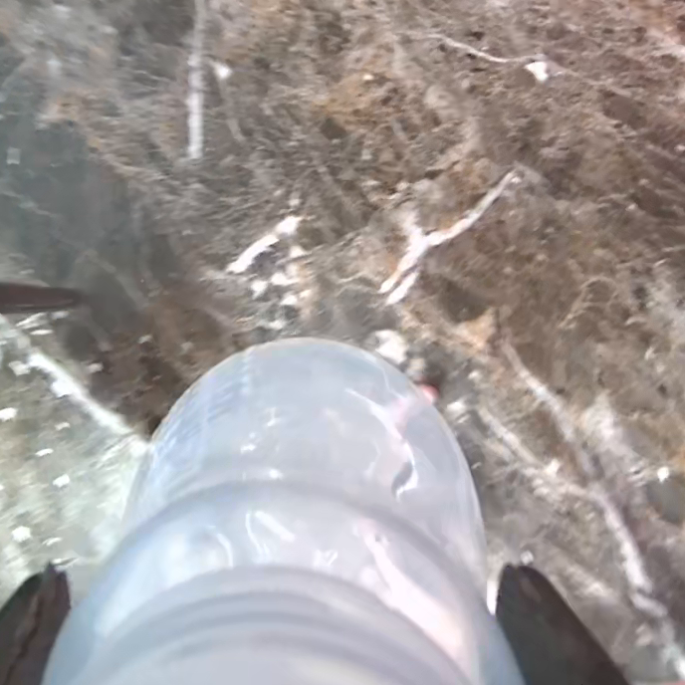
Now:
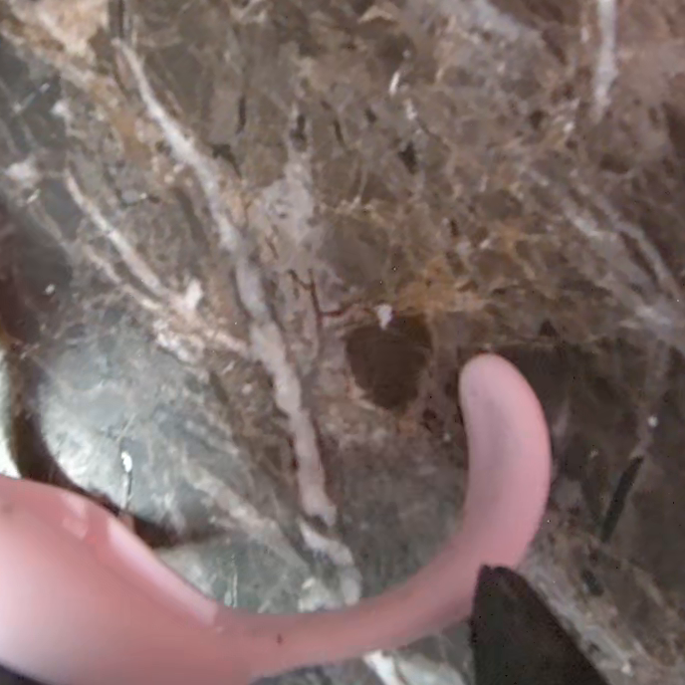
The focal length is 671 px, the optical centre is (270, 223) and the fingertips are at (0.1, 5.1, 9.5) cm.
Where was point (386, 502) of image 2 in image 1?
[681, 579]
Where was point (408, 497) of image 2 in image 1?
out of view
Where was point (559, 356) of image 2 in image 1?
out of view
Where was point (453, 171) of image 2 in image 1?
out of view
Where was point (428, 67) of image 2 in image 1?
[667, 344]
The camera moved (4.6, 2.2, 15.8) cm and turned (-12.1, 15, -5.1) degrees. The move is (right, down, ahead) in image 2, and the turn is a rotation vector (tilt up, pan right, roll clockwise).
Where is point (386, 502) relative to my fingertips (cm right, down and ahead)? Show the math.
In image 1: (681, 579)
Lens distortion: small, but non-square pixels can throw off triangulation
Depth ≈ 12.9 cm
Right of the camera ≈ 2.2 cm
Down from the camera ≈ 5.0 cm
From the fingertips = (right, down, depth) - fingertips = (2.2, 5.0, 12.9) - (0.1, 5.1, 9.5) = (2.1, -0.1, 3.4) cm
Between the fingers? no
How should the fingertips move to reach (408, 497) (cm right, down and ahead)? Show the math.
In image 1: out of view, so can't triangulate
Depth ≈ 12.8 cm
Right of the camera ≈ 2.6 cm
Down from the camera ≈ 4.9 cm
From the fingertips = (right, down, depth) - fingertips = (2.6, 4.9, 12.8) - (0.1, 5.1, 9.5) = (2.5, -0.2, 3.3) cm
Between the fingers? no
